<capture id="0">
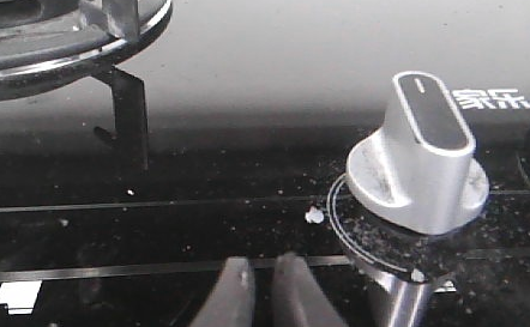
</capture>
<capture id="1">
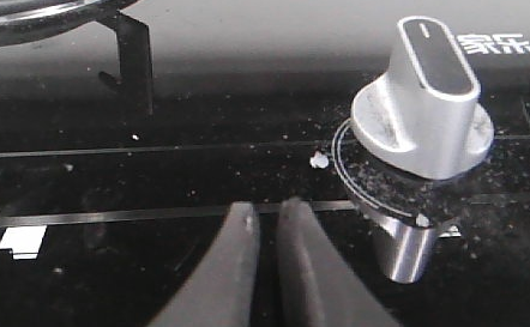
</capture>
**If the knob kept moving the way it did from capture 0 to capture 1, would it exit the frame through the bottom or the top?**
The top.

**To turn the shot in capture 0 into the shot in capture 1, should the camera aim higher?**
No.

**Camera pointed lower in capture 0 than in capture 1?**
No.

